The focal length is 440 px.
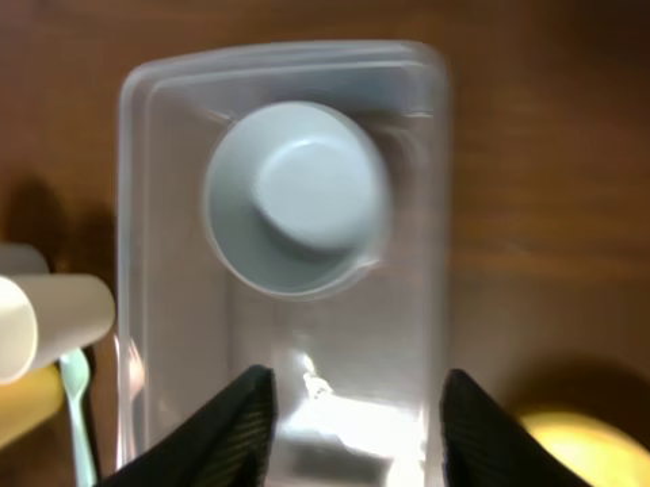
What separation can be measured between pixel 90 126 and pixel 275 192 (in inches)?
8.32

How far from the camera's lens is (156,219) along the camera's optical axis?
29.5 cm

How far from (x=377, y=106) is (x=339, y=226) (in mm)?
88

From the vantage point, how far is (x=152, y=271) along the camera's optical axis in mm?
298

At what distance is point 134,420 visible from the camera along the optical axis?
32.4 centimetres

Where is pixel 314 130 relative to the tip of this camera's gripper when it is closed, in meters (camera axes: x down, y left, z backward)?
(-0.109, 0.012, -0.197)

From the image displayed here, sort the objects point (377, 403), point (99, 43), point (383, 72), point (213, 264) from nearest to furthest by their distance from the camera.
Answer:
point (383, 72) < point (377, 403) < point (213, 264) < point (99, 43)

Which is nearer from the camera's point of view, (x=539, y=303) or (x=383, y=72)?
(x=383, y=72)

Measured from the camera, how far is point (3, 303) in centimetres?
34.6

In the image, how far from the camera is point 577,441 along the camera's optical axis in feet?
0.944

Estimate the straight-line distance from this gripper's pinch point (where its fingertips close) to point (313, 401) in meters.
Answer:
0.272

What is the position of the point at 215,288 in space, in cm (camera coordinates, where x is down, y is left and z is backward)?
(3.8, 9.0, -37.1)

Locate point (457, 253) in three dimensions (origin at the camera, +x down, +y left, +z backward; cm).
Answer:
(0.7, -9.5, -30.9)

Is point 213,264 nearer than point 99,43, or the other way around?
point 213,264

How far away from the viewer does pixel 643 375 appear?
0.897 ft

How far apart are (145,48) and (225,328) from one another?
0.249m

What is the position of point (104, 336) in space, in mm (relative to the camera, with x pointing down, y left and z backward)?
(85, 200, -414)

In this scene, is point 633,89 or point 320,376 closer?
point 633,89

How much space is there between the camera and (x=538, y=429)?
29.6 centimetres

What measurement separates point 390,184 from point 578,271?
0.464ft

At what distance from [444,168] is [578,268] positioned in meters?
0.113

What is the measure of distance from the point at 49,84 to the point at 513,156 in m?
0.415

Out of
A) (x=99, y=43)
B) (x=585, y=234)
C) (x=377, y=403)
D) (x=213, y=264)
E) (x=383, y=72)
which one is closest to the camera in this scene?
(x=383, y=72)

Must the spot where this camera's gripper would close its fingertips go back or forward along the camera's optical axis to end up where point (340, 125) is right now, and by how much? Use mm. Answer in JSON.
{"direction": "forward", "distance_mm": 180}

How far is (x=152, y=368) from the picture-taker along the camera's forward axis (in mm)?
322

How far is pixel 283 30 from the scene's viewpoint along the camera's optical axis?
0.342 metres

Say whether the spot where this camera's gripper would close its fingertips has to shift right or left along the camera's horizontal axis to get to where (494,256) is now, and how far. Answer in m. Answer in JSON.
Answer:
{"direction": "right", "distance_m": 0.113}
